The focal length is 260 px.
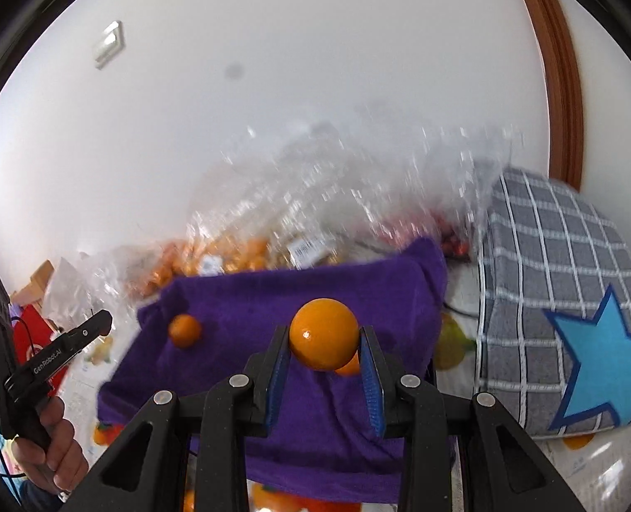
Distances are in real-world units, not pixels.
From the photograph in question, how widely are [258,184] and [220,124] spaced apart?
0.130 meters

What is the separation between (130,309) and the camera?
344 mm

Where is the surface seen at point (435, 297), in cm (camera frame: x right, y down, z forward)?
(11.0, 3.8, 21.4)

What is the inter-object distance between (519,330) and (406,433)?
0.586 ft

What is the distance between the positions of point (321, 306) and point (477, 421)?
0.262 ft

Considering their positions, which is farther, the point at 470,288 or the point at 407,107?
the point at 407,107

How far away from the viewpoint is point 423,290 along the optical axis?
0.709 feet

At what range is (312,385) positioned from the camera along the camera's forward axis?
19.4cm

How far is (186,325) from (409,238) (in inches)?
10.78

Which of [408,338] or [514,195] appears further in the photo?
[514,195]

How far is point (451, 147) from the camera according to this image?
0.668ft

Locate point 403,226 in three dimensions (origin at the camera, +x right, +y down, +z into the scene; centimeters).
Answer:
(10.2, -3.5, 28.2)

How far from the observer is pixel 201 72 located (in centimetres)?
30.7

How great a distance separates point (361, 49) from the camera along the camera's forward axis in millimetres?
282

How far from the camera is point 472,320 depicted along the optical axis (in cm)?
21.1

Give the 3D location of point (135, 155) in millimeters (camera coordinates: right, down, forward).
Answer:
(-359, -204, 386)

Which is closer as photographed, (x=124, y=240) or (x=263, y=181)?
(x=263, y=181)

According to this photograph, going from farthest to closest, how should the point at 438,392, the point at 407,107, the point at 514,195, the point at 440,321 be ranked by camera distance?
the point at 407,107, the point at 514,195, the point at 440,321, the point at 438,392

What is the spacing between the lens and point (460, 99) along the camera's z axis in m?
0.303

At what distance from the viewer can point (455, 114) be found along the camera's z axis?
31.8cm

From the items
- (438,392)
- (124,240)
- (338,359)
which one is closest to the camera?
(438,392)

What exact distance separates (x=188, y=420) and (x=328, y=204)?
296 millimetres

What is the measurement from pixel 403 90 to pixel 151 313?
0.484 m
